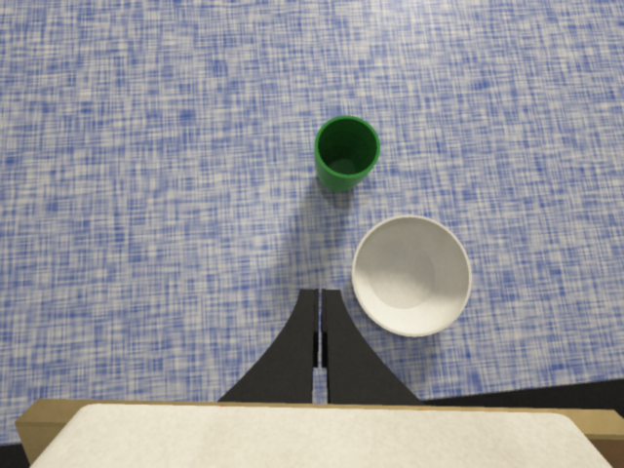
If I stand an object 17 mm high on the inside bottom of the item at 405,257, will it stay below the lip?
yep
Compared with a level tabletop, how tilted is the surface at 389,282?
0 deg
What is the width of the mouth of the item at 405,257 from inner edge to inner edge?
98 mm
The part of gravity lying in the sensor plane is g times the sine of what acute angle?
9 deg
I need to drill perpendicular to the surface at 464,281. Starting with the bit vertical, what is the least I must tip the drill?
79 deg
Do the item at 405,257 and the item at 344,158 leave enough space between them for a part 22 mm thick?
yep
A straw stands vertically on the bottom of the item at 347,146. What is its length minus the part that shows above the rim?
61 mm
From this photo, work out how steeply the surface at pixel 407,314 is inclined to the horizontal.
35 deg
